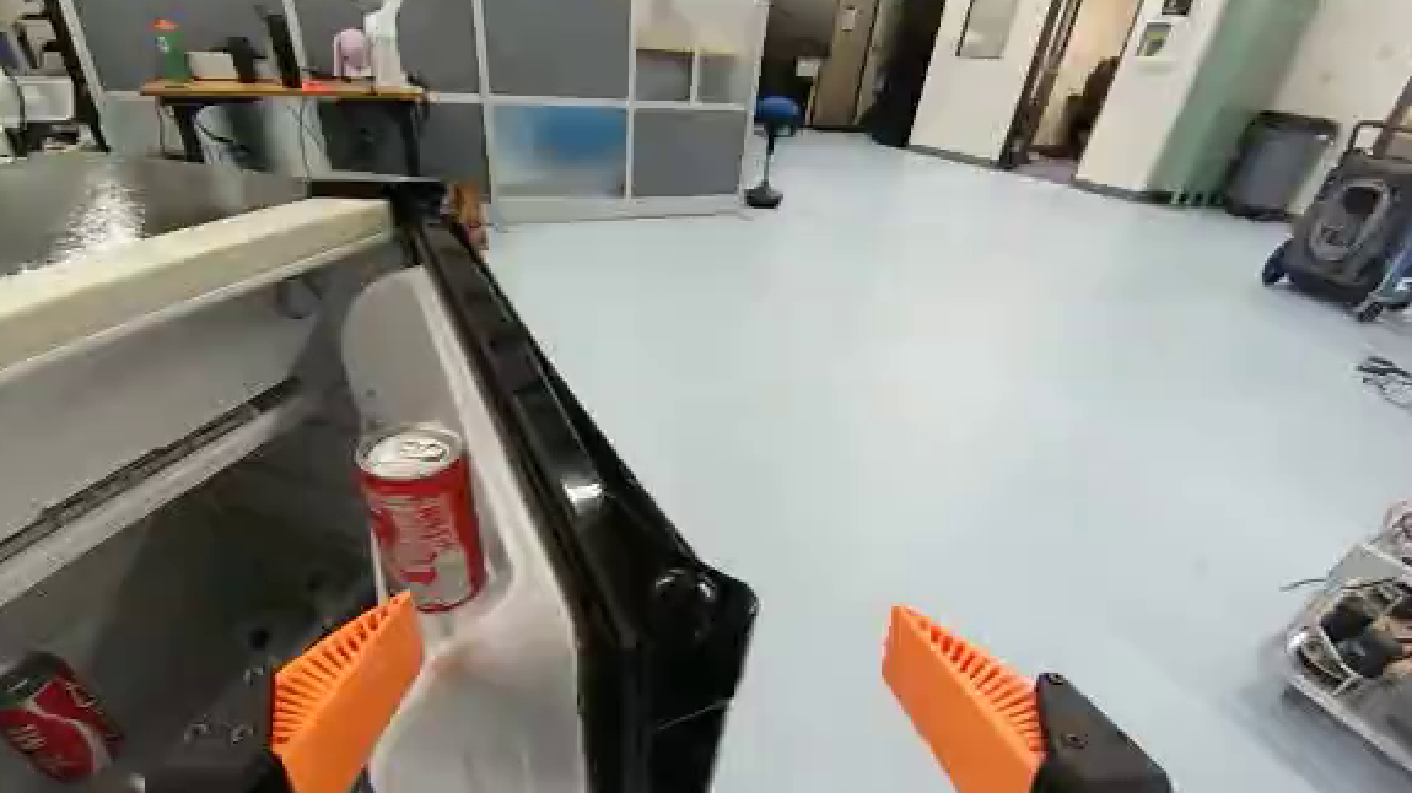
> How far does the darker red can extend at its longest?
[A] 7.2 cm
[B] 11.4 cm
[C] 4.5 cm
[B]
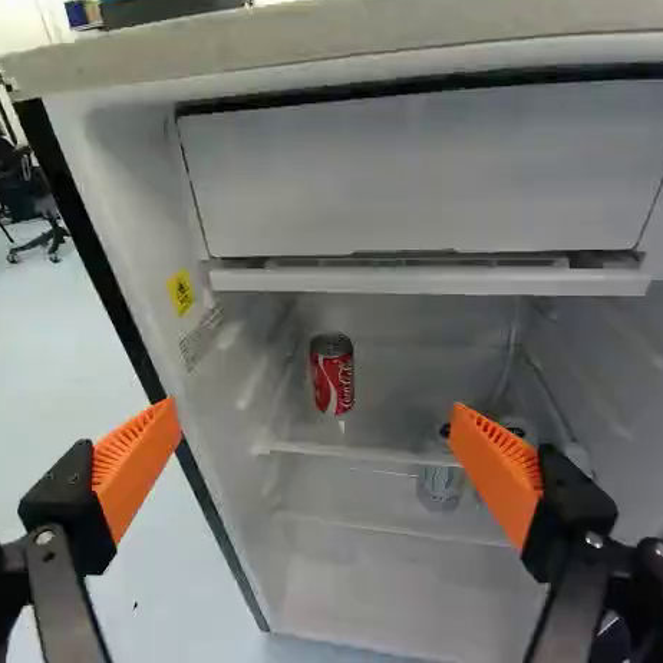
> How far does the red can extend at its longest?
[A] 11.0 cm
[B] 20.4 cm
[A]
